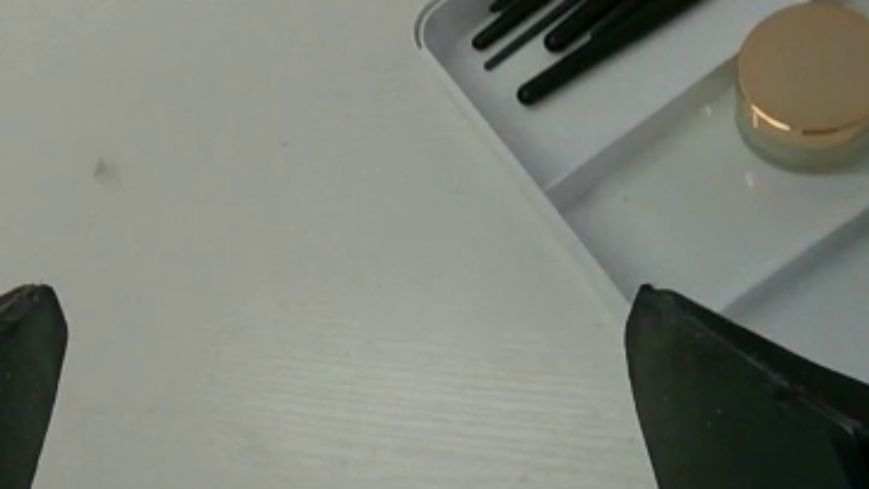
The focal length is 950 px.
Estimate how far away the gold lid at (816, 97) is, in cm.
37.8
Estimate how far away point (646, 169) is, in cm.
41.5
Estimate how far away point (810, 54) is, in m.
0.36
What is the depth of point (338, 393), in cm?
43.5
